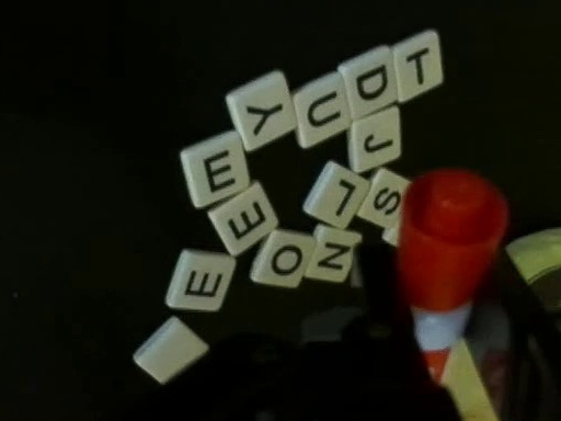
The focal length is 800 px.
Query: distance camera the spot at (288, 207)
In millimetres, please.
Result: 259
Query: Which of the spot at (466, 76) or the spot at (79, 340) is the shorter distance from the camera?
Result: spot at (79, 340)
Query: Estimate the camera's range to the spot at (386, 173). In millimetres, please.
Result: 272
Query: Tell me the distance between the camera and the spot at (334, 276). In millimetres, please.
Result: 280
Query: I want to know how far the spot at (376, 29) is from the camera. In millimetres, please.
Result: 248
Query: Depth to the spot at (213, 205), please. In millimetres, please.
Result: 243
